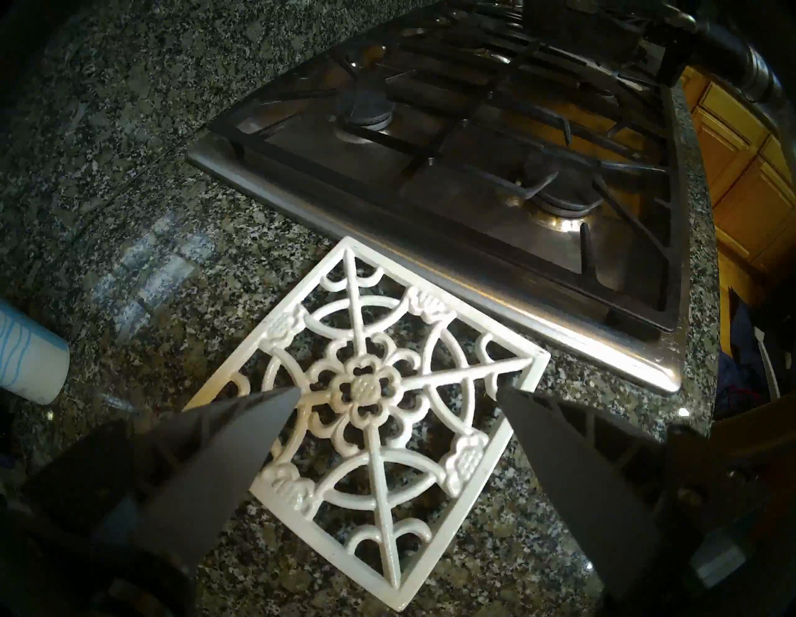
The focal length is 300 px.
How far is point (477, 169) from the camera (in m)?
0.254
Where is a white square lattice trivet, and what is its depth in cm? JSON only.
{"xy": [294, 498], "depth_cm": 15.4}
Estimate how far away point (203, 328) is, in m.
0.219
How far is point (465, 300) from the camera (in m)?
0.226
